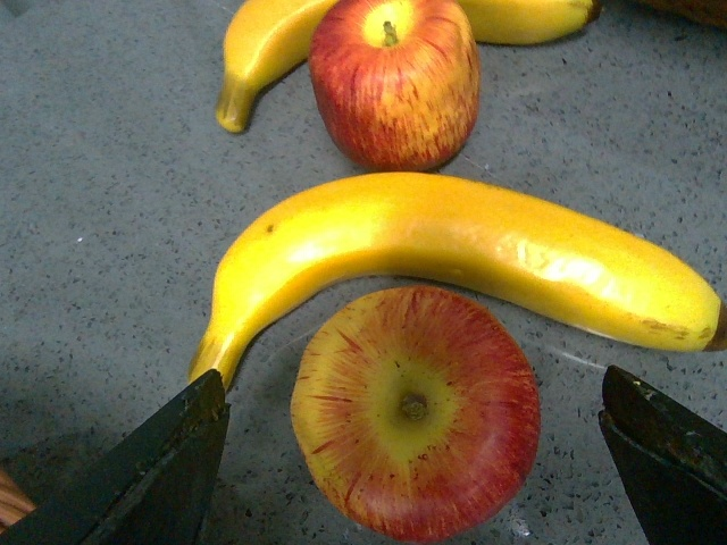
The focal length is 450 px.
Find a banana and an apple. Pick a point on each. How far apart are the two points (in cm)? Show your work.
Banana: at (508, 244), depth: about 15.6 cm
Apple: at (415, 405), depth: about 11.4 cm
Gap in the image plane: about 5.7 cm
Depth gap = 15.6 - 11.4 = 4.2 cm
Straight-line distance = sqrt(gap in the image plane^2 + depth gap^2) = sqrt(5.7^2 + 4.2^2) = 7.1 cm
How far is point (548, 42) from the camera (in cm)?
23.5
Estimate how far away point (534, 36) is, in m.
0.23
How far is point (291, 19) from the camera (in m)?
0.23
